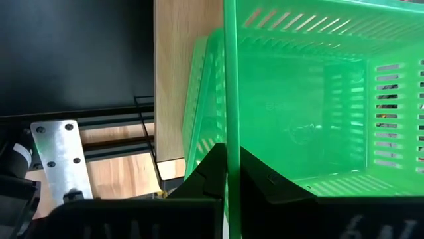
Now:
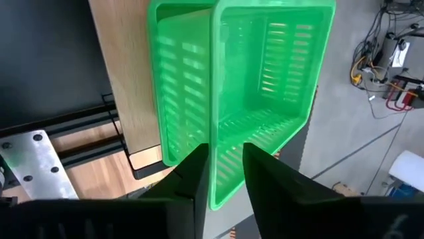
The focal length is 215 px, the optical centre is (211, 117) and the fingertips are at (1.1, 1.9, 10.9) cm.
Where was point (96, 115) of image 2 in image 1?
[126, 115]
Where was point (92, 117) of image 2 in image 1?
[122, 116]
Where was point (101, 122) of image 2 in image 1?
[130, 122]
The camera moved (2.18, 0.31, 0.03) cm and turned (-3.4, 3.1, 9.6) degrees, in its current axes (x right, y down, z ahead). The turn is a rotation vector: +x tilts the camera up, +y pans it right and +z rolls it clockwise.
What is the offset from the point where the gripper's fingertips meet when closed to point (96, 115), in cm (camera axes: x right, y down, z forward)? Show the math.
In image 1: (126, 115)
Lens distortion: small
Without the rotation = (126, 115) rotated by (3.4, -3.1, -9.6) degrees = (112, 118)
Parallax in x = 112 - 96 = 16 px
Pixels from centre = 112 - 211 = -99 px
Depth = (focal length · move right - pixels from centre · move ahead) / parallax = (215 · 2.18 - (-99) · 0.03) / 16 = (468.7 - (-2.97)) / 16 = 471.67 / 16 = 29.5 cm
Right of the camera = (x - centre x) · depth / focal length = (96 - 211) · 29.5 / 215 = -15.8 cm
Down from the camera = (y - centre y) · depth / focal length = (115 - 117) · 29.5 / 215 = -0.3 cm
From the fingertips = (right, down, depth) - fingertips = (-15.8, -0.3, 29.5) - (1.1, 1.9, 10.9) = (-16.9, -2.2, 18.6) cm
Between the fingers? no
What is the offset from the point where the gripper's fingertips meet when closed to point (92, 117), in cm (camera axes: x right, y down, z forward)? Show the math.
In image 1: (122, 116)
Lens distortion: small
Without the rotation = (122, 116) rotated by (3.4, -3.1, -9.6) degrees = (108, 119)
Parallax in x = 108 - 92 = 16 px
Pixels from centre = 108 - 211 = -103 px
Depth = (focal length · move right - pixels from centre · move ahead) / parallax = (215 · 2.18 - (-103) · 0.03) / 16 = (468.7 - (-3.09)) / 16 = 471.79 / 16 = 29.5 cm
Right of the camera = (x - centre x) · depth / focal length = (92 - 211) · 29.5 / 215 = -16.3 cm
Down from the camera = (y - centre y) · depth / focal length = (117 - 117) · 29.5 / 215 = 0.0 cm
From the fingertips = (right, down, depth) - fingertips = (-16.3, 0.0, 29.5) - (1.1, 1.9, 10.9) = (-17.4, -1.9, 18.6) cm
Between the fingers? no
